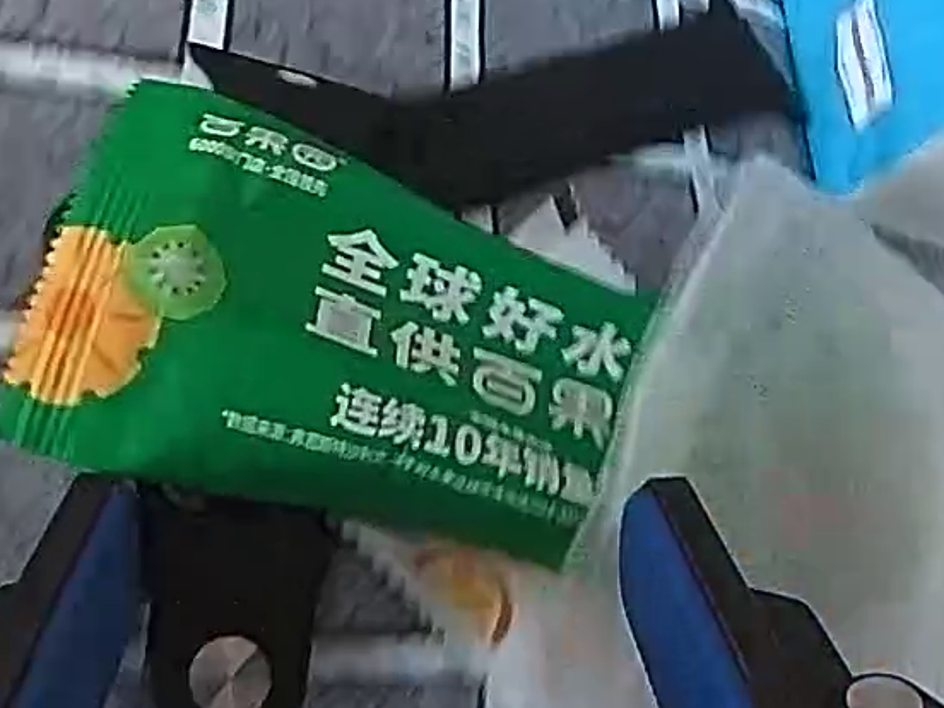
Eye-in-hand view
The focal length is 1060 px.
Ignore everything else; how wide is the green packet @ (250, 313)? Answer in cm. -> Around 4.2 cm, I'd say.
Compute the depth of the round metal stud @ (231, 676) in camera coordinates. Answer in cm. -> Looks like 11.9 cm.
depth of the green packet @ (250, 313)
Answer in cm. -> It's about 12.0 cm away.
